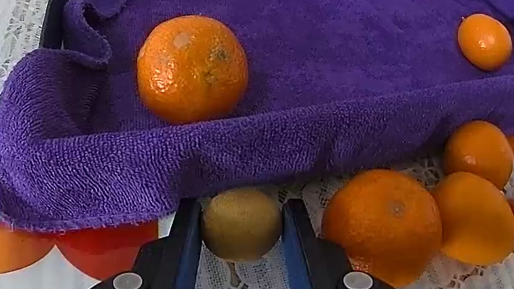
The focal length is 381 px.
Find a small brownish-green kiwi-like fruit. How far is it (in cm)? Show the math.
Location: (241, 222)
Edge pixels: (238, 188), (245, 263)
Apparent span = √((245 - 238)² + (263 - 188)²) = 75 px
Physical span ≈ 2.3 cm
Distance from the camera = focal length · physical span / apparent span = 381 · 2.3 / 75 = 11.7 cm
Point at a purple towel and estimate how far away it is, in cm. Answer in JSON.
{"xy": [309, 31], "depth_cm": 20.2}
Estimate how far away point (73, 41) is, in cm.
15.6
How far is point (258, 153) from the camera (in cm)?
11.6
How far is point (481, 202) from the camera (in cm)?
11.2
